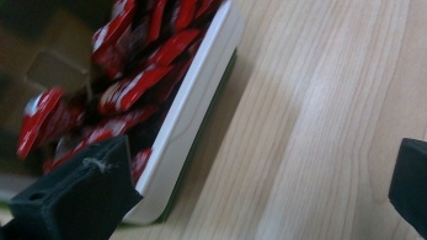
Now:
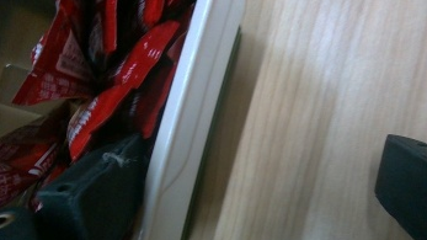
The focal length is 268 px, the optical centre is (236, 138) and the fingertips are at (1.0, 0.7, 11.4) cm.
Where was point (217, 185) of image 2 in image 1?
[202, 166]
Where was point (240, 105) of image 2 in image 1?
[229, 106]
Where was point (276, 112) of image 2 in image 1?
[256, 113]
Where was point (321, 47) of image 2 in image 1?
[294, 70]
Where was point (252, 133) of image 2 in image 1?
[237, 128]
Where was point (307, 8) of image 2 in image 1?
[287, 42]
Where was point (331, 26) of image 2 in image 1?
[303, 56]
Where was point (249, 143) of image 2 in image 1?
[233, 135]
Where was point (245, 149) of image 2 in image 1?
[229, 139]
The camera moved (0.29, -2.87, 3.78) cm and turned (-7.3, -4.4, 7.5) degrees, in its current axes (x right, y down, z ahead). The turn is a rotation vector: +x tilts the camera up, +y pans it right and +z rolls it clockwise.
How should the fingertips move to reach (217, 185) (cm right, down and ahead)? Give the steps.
Same point in image 1: (202, 166)
Lens distortion: small
Without the rotation = (202, 166) rotated by (7.3, 4.4, -7.5) degrees = (225, 135)
Parallax in y = 135 - 185 = -50 px
Pixels from centre = 135 - 138 = -3 px
Depth = (focal length × move down - pixels from centre × move ahead) / parallax = (268 × (-2.87) - (-3) × 3.78) / (-50) = (-769.16 - (-11.34)) / (-50) = -757.82 / (-50) = 15.2 cm
Right of the camera = (x - centre x) × depth / focal length = (217 - 236) × 15.2 / 268 = -1.1 cm
Down from the camera = (y - centre y) × depth / focal length = (185 - 138) × 15.2 / 268 = 2.7 cm
From the fingertips = (right, down, depth) - fingertips = (-1.1, 2.7, 15.2) - (1.0, 0.7, 11.4) = (-2.1, 2.0, 3.8) cm
Would closing now pinch that exact spot? no
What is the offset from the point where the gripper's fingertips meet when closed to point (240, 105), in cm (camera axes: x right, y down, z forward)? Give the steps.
Same point in image 1: (229, 106)
Lens distortion: small
Without the rotation = (229, 106) rotated by (7.3, 4.4, -7.5) degrees = (243, 71)
Parallax in y = 71 - 105 = -34 px
Pixels from centre = 71 - 138 = -67 px
Depth = (focal length × move down - pixels from centre × move ahead) / parallax = (268 × (-2.87) - (-67) × 3.78) / (-34) = (-769.16 - (-253.26)) / (-34) = -515.9 / (-34) = 15.2 cm
Right of the camera = (x - centre x) × depth / focal length = (240 - 236) × 15.2 / 268 = 0.2 cm
Down from the camera = (y - centre y) × depth / focal length = (105 - 138) × 15.2 / 268 = -1.9 cm
From the fingertips = (right, down, depth) - fingertips = (0.2, -1.9, 15.2) - (1.0, 0.7, 11.4) = (-0.8, -2.6, 3.8) cm
Would closing now pinch that exact spot? no
